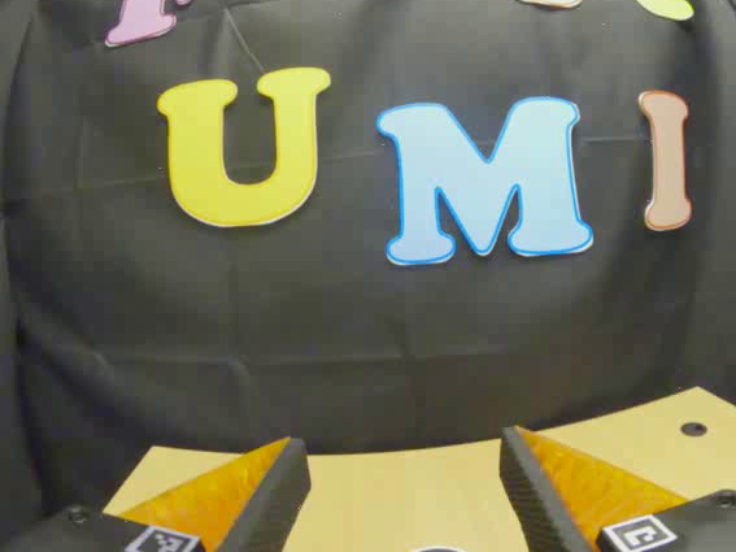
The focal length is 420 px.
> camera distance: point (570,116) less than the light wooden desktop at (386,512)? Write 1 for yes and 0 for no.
0
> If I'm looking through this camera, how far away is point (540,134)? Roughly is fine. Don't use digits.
twenty-eight inches
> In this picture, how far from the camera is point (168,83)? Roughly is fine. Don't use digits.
twenty-nine inches
